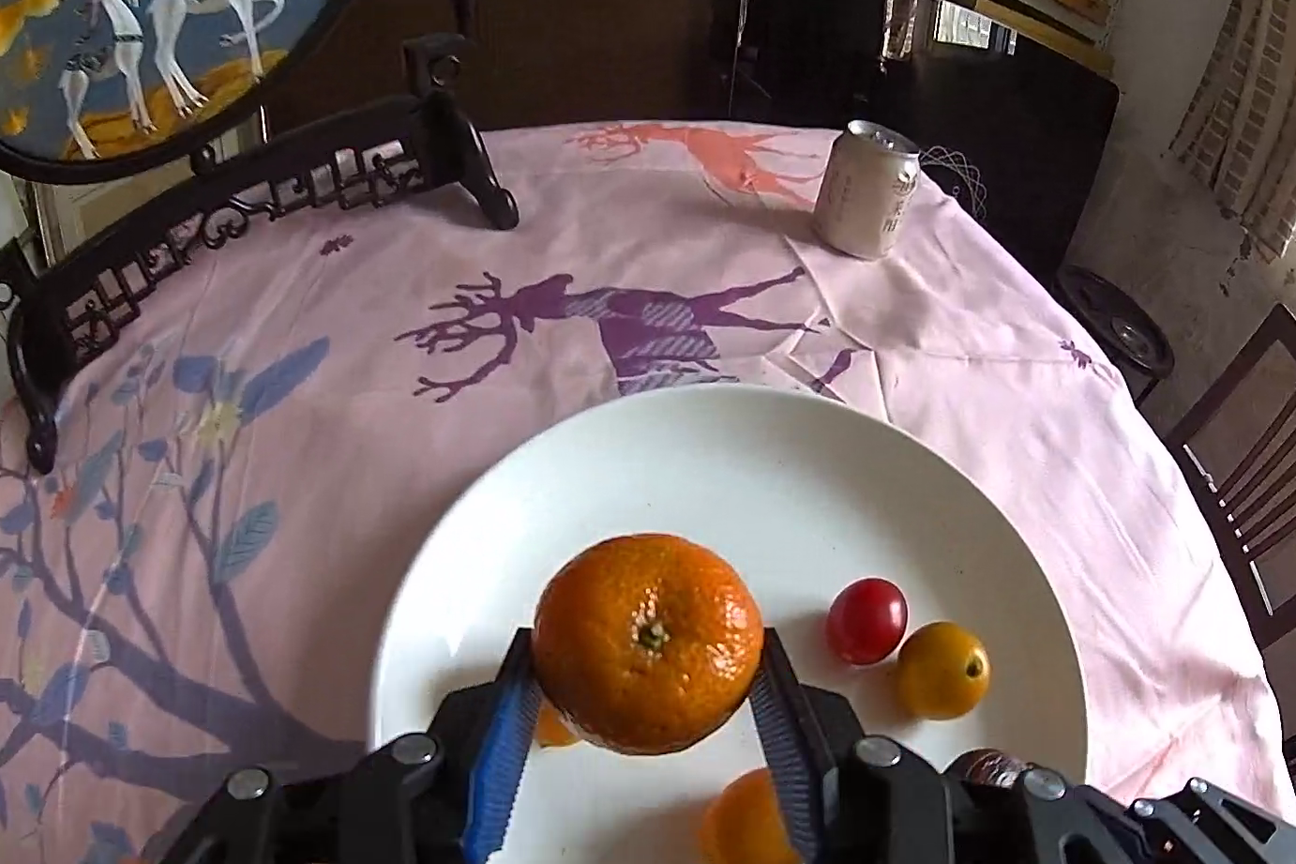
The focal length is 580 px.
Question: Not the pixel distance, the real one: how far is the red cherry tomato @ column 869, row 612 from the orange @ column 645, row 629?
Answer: approximately 4.6 inches

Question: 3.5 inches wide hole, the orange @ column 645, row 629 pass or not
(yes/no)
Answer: yes

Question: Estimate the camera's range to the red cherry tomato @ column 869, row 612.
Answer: approximately 7.3 inches

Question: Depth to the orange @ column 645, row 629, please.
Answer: approximately 3.9 inches

